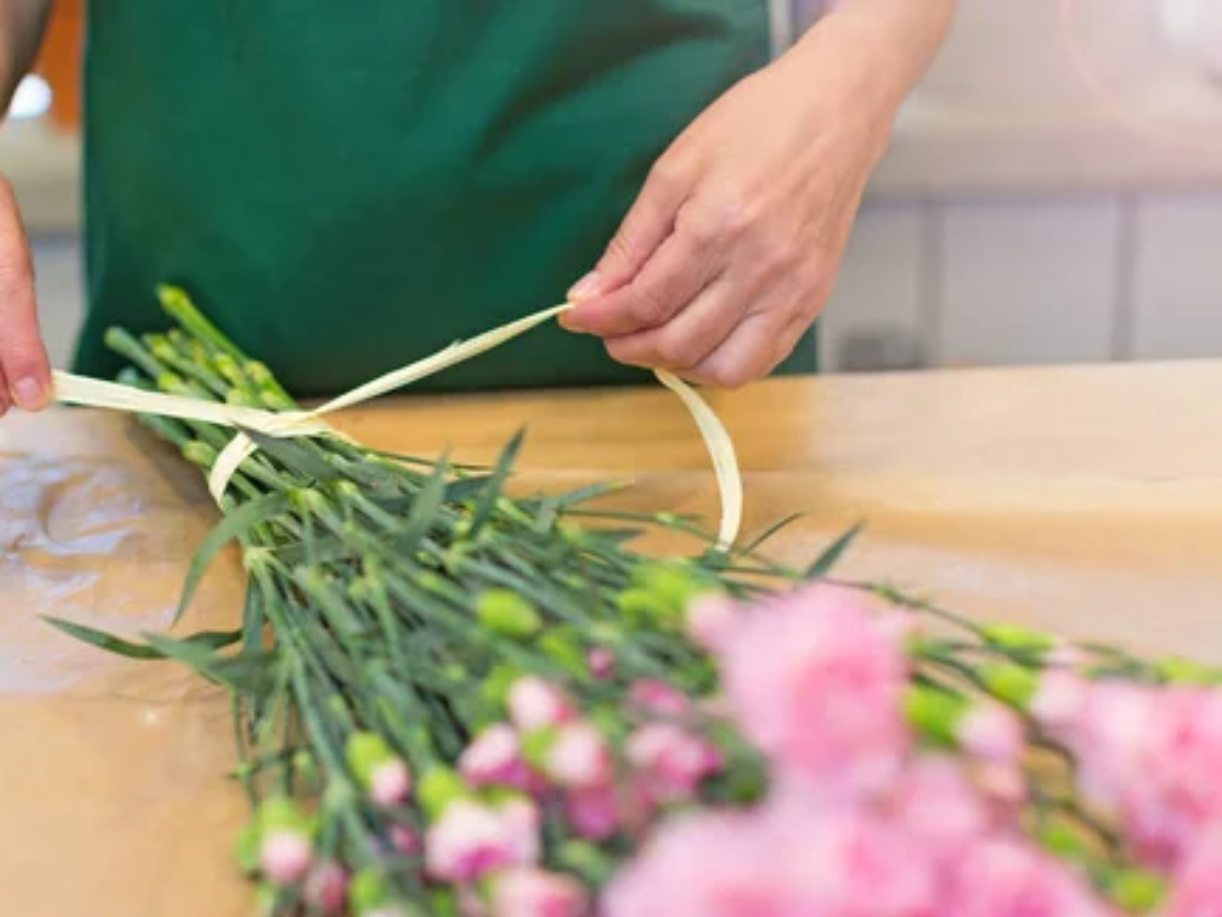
the raffia ribbon @ [275, 421]–the pink carnation flower @ [769, 907] distance - 42.1 cm
depth difference (pixel [1118, 523] farther than the pink carnation flower @ [769, 907]) - 35.6 cm
camera distance the raffia ribbon @ [275, 421] minus pixel [839, 647] - 35.8 cm
